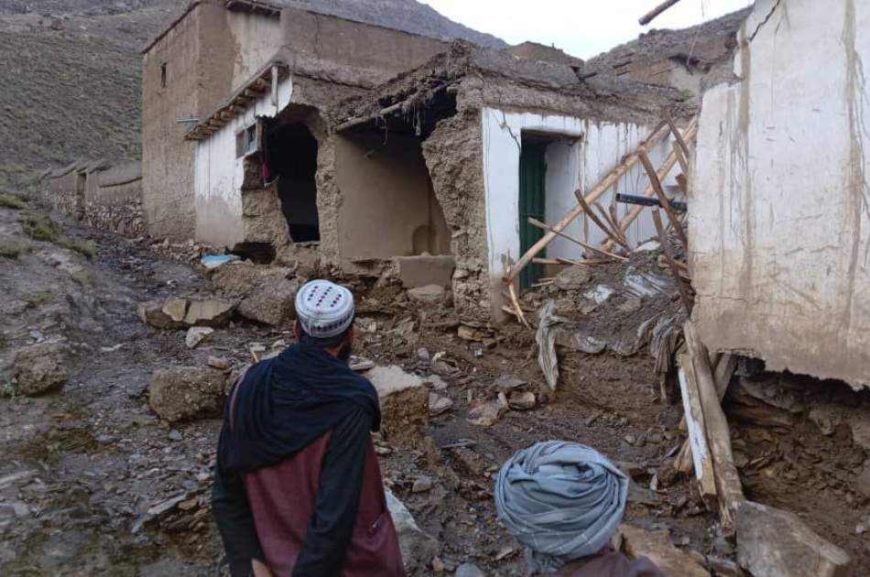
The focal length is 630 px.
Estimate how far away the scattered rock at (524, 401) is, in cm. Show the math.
Edges: (507, 400), (537, 400)
Physical span ~ 27.6 cm
Apparent span = 537 - 507 = 30 px
Distance = focal length * physical span / apparent span = 630 * 27.6 / 30 = 579.6 cm
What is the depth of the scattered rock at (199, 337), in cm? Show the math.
Edges: (187, 347), (212, 327)
Physical span ~ 32.1 cm
Apparent span = sqrt((212 - 187)**2 + (347 - 327)**2) = 32 px
Distance = focal length * physical span / apparent span = 630 * 32.1 / 32 = 632.0 cm
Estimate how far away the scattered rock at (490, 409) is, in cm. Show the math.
Edges: (467, 420), (507, 402)
Physical span ~ 37.7 cm
Apparent span = sqrt((507 - 467)**2 + (420 - 402)**2) = 44 px
Distance = focal length * physical span / apparent span = 630 * 37.7 / 44 = 539.8 cm
